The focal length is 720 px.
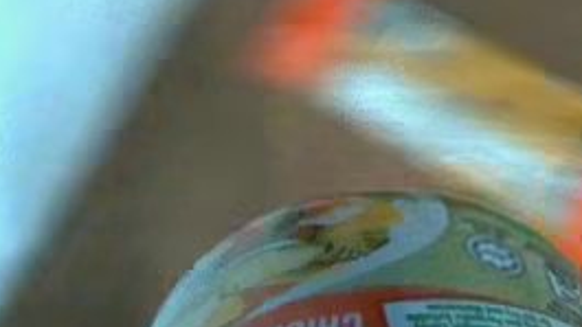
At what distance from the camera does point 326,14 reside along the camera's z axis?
45.7 cm

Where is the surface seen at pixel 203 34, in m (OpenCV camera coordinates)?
(-0.065, -0.099, 0.556)

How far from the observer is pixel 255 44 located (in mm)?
526

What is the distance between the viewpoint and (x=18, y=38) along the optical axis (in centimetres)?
51.4

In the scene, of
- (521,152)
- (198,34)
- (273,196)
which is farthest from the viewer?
(198,34)

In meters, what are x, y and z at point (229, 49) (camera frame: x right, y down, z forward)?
(-0.043, -0.085, 0.539)

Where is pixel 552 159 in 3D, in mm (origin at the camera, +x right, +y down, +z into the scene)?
(136, -2, 357)

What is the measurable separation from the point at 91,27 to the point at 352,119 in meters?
0.212

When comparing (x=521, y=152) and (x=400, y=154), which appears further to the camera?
(x=400, y=154)

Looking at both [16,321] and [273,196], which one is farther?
[16,321]

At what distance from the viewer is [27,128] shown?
57.6 centimetres

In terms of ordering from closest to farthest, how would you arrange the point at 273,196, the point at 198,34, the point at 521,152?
the point at 521,152 → the point at 273,196 → the point at 198,34

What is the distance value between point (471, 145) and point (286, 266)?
1.059 feet

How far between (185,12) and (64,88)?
10.8cm

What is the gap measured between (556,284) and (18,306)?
2.131 ft

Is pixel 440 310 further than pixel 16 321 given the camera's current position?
No

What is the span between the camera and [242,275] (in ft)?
0.271

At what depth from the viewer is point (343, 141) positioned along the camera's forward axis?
1.575 ft

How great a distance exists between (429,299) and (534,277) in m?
0.015

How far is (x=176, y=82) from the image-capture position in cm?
56.8

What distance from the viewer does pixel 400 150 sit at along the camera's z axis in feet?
1.490

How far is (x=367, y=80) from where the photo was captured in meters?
0.426

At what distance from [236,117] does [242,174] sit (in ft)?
0.139
